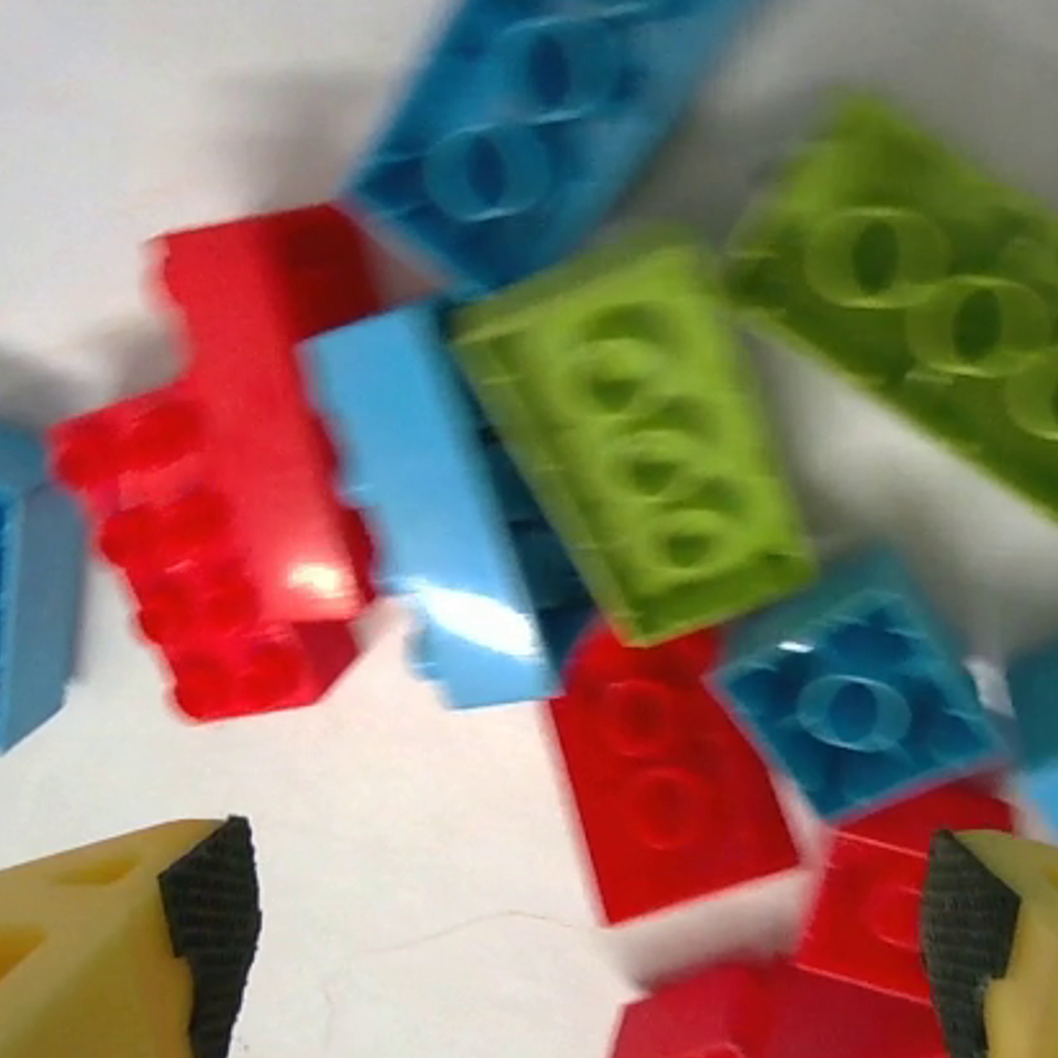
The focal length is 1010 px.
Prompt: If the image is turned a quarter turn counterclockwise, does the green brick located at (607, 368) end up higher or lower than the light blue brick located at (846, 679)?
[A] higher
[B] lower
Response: [B]

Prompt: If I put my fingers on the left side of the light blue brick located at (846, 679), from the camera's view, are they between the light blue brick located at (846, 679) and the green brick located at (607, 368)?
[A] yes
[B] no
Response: [A]

